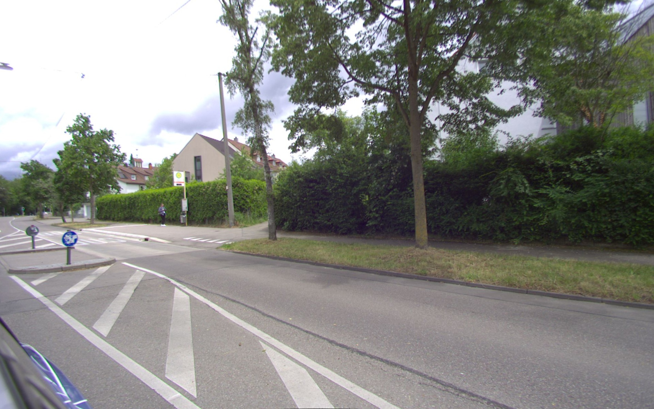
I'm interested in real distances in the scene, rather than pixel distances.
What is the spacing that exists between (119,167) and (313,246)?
28.7 m

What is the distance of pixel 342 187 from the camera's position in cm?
1401

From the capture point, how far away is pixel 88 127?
31.8 meters

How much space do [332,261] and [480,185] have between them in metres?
5.48

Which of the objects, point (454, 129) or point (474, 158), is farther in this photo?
point (474, 158)

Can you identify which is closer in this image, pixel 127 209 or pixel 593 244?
pixel 593 244

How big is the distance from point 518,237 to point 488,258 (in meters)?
2.55

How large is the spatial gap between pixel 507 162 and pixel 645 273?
5003 millimetres

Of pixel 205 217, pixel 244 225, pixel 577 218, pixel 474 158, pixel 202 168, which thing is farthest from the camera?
pixel 202 168

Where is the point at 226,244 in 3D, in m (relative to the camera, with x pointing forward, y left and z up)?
(15.67, 4.42, -1.87)

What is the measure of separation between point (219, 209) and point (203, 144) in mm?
32193

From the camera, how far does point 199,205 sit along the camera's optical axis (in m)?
23.8

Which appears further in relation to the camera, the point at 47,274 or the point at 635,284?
the point at 47,274

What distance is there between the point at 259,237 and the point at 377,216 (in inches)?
268

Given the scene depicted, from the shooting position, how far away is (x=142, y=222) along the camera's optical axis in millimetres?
32072

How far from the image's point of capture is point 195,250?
48.4 ft

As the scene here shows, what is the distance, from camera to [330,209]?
14.8m

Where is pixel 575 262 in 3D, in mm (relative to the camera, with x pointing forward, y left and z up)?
(7613, -5673, -1296)

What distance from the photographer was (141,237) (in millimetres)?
22037

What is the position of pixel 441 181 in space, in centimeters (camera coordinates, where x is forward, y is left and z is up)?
(1193, -421, 75)

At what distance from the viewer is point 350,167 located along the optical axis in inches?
571

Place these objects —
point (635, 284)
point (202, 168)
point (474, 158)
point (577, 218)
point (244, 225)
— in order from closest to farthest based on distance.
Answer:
1. point (635, 284)
2. point (577, 218)
3. point (474, 158)
4. point (244, 225)
5. point (202, 168)

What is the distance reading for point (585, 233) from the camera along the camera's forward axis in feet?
30.0
